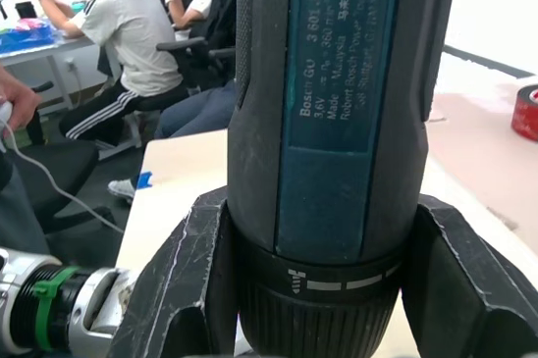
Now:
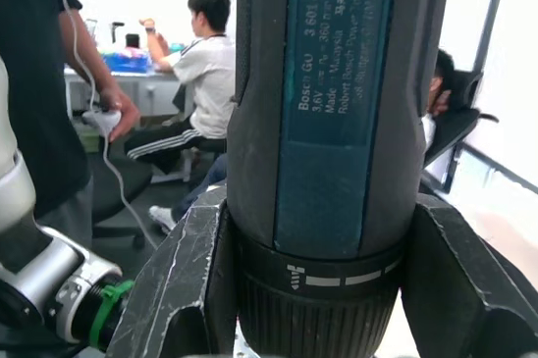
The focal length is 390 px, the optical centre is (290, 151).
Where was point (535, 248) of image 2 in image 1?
[494, 115]
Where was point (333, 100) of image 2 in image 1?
moved
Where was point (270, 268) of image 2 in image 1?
on the gripper
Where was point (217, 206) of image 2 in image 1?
on the gripper
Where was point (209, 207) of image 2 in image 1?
on the gripper
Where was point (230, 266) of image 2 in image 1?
on the gripper
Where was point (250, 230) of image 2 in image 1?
on the gripper
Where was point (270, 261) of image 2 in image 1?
on the gripper
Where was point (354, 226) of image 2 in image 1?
on the gripper
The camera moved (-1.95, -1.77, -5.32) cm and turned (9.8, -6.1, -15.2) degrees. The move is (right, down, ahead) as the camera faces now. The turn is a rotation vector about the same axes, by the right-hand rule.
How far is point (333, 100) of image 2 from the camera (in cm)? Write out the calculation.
Same point in image 1: it moved, so can't triangulate
Estimated depth ≈ 6.1 cm
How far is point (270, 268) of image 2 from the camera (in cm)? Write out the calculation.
Same point in image 1: it moves with the camera, so can't triangulate
Estimated depth ≈ 7.2 cm
